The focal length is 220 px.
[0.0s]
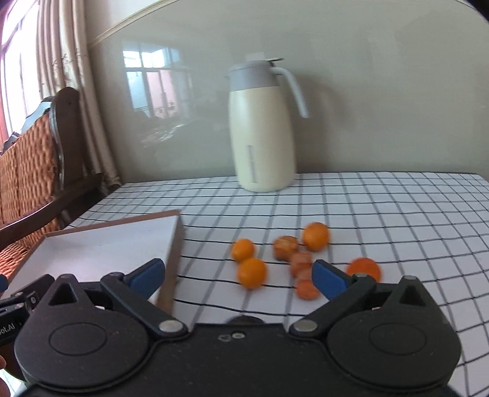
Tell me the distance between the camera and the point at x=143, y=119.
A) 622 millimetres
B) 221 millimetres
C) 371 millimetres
A
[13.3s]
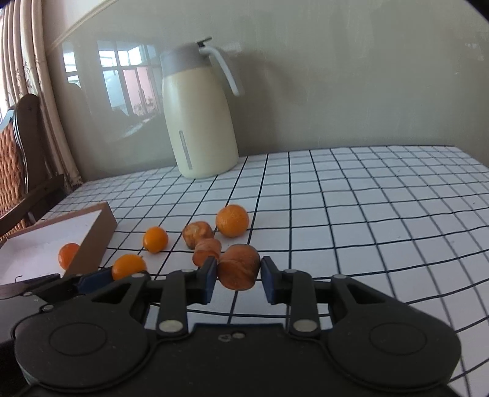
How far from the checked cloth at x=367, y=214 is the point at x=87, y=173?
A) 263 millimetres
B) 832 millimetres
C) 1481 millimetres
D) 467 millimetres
B
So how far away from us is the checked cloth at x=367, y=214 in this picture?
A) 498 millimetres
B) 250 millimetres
B
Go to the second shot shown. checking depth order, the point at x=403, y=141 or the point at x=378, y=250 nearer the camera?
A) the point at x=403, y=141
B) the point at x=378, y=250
B
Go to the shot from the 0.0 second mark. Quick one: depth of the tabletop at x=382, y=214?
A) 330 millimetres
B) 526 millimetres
A
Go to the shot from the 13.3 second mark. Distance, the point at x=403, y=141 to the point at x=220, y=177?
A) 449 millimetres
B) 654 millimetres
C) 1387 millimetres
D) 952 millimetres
A
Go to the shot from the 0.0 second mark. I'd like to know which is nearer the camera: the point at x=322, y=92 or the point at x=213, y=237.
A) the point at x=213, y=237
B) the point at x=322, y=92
A
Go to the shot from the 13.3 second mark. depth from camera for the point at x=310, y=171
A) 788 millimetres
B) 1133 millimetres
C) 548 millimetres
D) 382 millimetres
D
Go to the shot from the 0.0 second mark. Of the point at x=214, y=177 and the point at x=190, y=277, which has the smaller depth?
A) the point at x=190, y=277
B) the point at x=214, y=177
A
